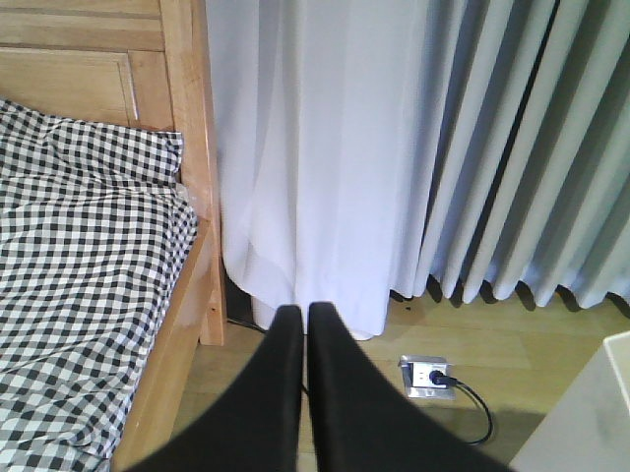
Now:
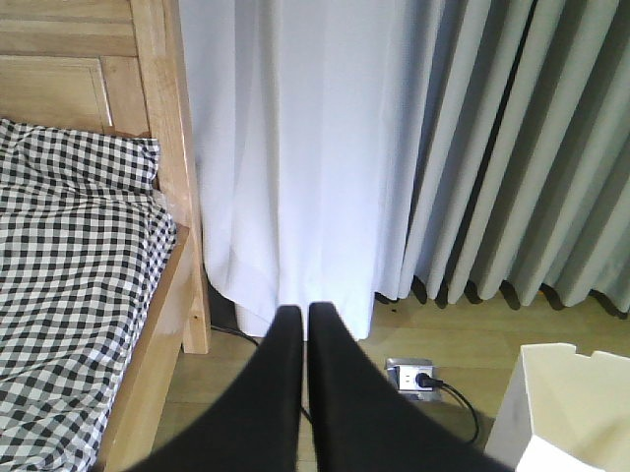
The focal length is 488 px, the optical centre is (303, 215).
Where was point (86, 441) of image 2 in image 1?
[111, 422]
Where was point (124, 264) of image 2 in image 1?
[149, 253]
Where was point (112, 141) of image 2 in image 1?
[138, 134]
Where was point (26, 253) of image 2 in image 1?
[54, 240]
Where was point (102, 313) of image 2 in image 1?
[128, 299]
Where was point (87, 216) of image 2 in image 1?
[113, 206]
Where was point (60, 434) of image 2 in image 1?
[89, 412]
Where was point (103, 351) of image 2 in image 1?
[129, 336]
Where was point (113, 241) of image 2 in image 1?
[139, 231]
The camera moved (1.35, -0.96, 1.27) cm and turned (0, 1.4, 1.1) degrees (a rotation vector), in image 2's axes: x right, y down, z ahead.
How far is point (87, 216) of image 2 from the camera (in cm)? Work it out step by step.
Match in image 1: (113, 206)
Lens distortion: small
Corrected for the turn = (113, 206) rotated by (0, -1.4, -1.1) degrees = (99, 210)
Parallax in x = 99 - 87 = 12 px
Pixels from centre = 99 - 303 = -204 px
Depth = (focal length * move right - pixels from centre * move ahead) / parallax = (488 * 1.35 - (-204) * 1.27) / 12 = (658.8 - (-259.08)) / 12 = 917.88 / 12 = 76.5 cm
